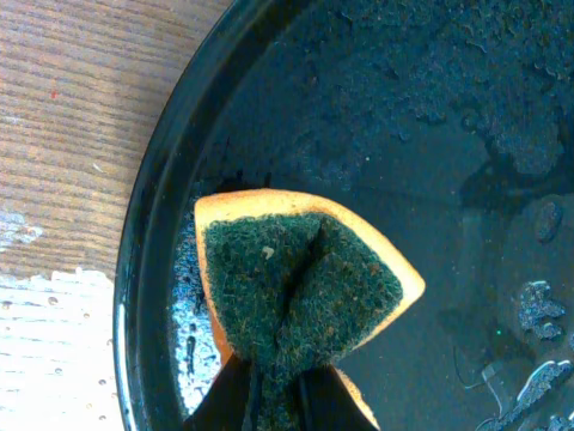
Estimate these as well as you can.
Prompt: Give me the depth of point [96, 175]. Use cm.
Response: Roughly 14.0 centimetres

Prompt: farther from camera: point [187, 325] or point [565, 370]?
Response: Point [565, 370]

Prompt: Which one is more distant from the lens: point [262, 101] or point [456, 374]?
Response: Point [456, 374]

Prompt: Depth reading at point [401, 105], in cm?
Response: Roughly 15.8 centimetres

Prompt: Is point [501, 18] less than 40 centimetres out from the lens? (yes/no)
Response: Yes

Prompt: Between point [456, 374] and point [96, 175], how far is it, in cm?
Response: Roughly 17.7 centimetres

